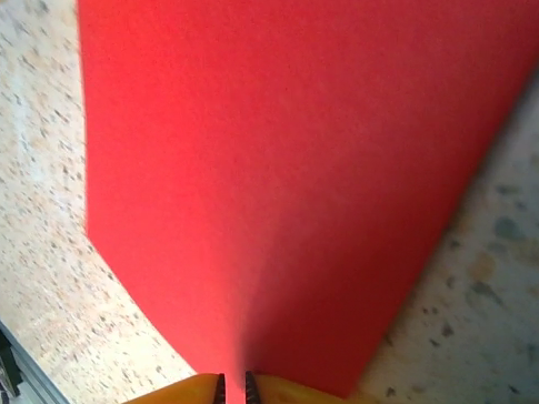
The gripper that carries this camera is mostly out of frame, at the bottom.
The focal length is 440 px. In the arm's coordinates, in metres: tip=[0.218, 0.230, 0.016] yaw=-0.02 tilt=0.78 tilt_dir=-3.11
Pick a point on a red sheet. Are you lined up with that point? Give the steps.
Red sheet: at (296, 118)
Going straight down, the gripper lands at: (271, 365)
Offset right in the image ≈ 0.004 m
Offset up in the image ≈ 0.058 m
Image right, in the arm's axes = (cos(yaw), sin(yaw)) = (cos(-0.02), sin(-0.02)) = (1.000, -0.020)
Image up, in the arm's axes = (-sin(yaw), cos(yaw)) = (0.020, 1.000)
Move = offset right × image right + offset up × image up = 0.004 × (1.000, -0.020) + 0.058 × (0.020, 1.000) = (0.005, 0.058) m
New position = tip + move = (0.218, 0.230) + (0.005, 0.058) = (0.223, 0.288) m
Distance to move = √(0.005² + 0.058²) = 0.058 m
Lined up (within 0.02 m)? 0.058 ≥ 0.02, so no
